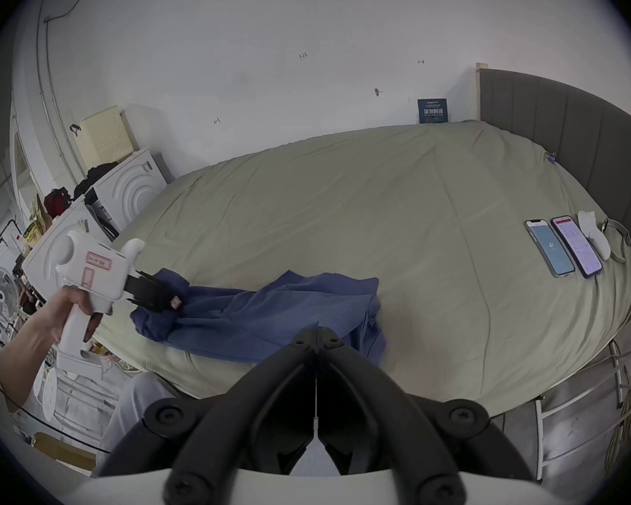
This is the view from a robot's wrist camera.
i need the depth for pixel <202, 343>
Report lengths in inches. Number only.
11.5
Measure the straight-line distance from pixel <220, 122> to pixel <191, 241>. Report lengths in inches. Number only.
39.0
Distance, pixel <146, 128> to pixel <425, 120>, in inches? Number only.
78.1
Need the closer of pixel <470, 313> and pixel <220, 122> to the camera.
pixel <470, 313>
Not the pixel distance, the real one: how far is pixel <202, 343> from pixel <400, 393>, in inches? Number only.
12.9
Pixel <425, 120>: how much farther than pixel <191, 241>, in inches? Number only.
15.1
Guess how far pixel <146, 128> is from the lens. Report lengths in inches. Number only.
44.0
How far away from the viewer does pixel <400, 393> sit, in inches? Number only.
2.2
